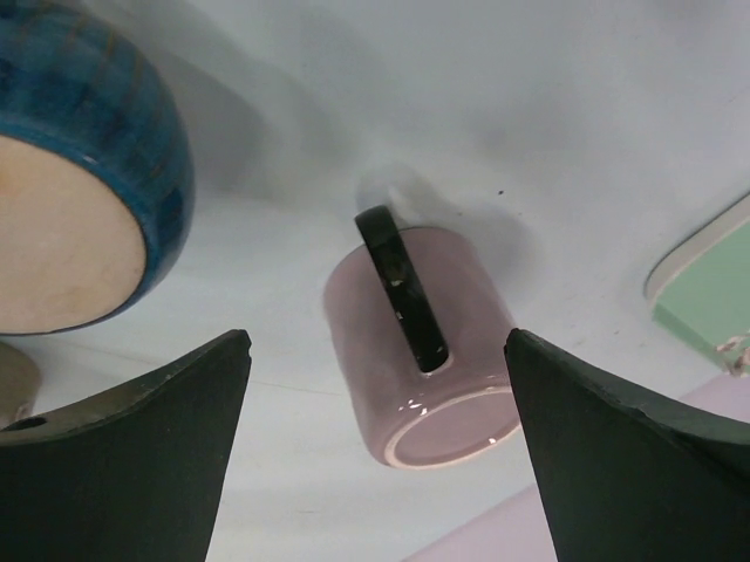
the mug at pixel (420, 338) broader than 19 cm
no

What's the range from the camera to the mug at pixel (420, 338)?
0.169 m

